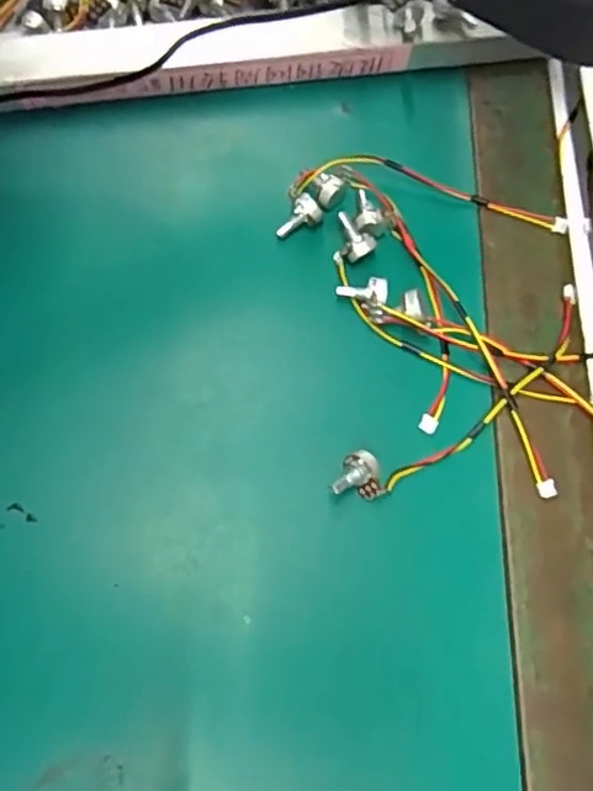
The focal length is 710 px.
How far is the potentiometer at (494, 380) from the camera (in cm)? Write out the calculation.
Edges: (336, 295), (575, 295)
Real size ≈ 11.3 cm
Apparent size = 575 - 336 = 239 px
Depth = focal length * real size / apparent size = 710 * 11.3 / 239 = 33.6 cm
